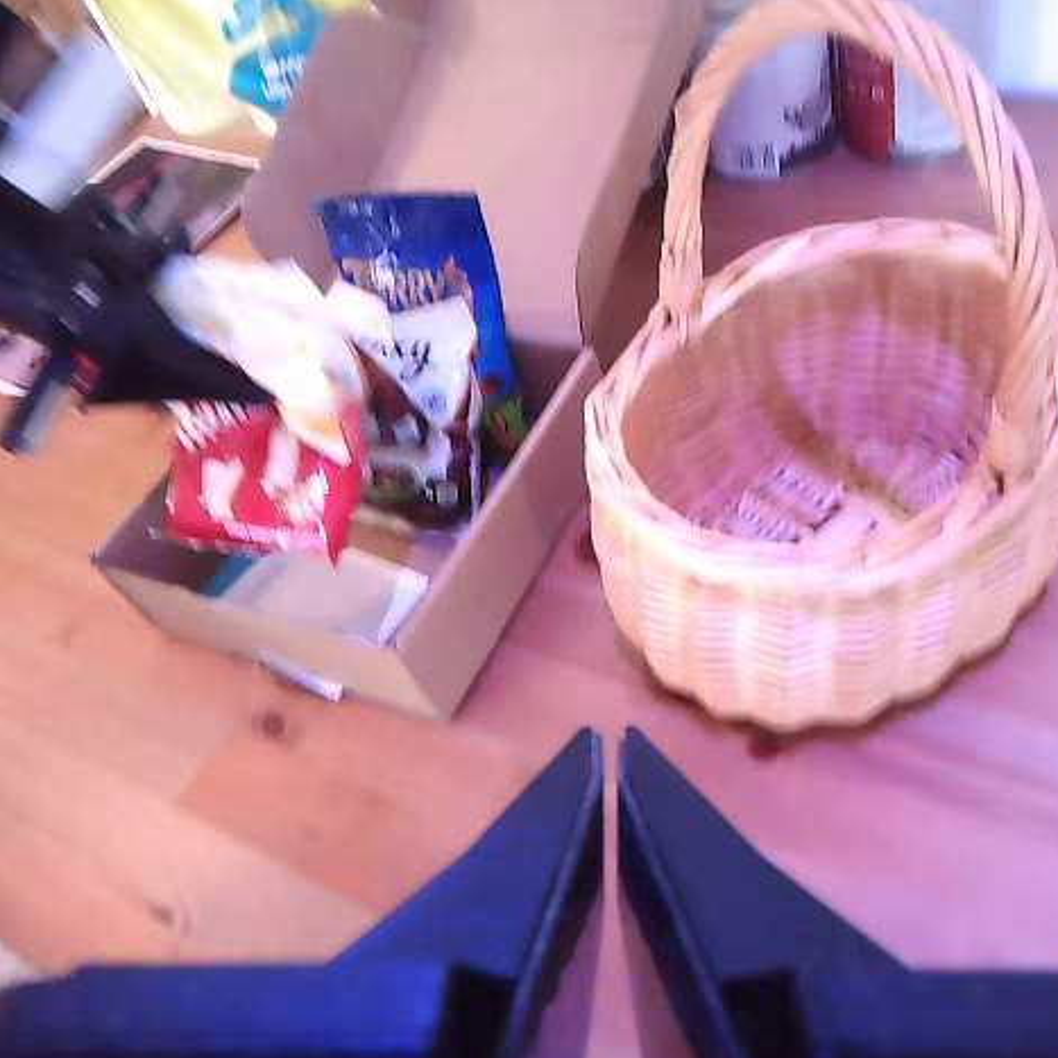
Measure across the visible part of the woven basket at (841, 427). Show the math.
Actual span ≈ 26.0 cm
Edge pixels: (751, 718), (959, 50)
Span in the image = sqrt((959 - 751)^2 + (718 - 50)^2) = 700 px
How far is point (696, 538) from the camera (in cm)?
37.9
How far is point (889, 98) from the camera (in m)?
0.66
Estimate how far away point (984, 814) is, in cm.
41.6
